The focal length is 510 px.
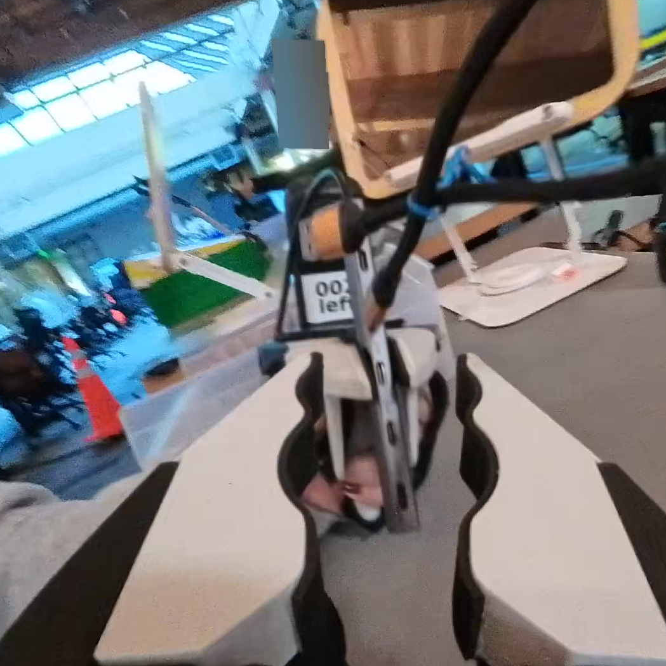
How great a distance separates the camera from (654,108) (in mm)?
1976

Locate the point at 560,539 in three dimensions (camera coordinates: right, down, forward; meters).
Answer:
(0.035, 0.032, 0.071)

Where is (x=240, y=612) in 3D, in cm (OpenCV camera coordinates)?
(-1.2, 3.7, 6.5)

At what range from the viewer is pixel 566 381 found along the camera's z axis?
36.1 centimetres

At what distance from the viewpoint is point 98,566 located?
75 millimetres

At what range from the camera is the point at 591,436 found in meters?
0.29

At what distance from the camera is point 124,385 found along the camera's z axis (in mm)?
4597

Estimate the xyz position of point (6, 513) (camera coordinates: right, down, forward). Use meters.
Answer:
(-0.217, 0.125, 0.357)

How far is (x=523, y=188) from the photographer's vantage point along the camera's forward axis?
0.332 ft

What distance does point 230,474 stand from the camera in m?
0.09

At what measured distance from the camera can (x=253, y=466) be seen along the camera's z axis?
0.304ft

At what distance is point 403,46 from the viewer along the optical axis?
23.31 inches
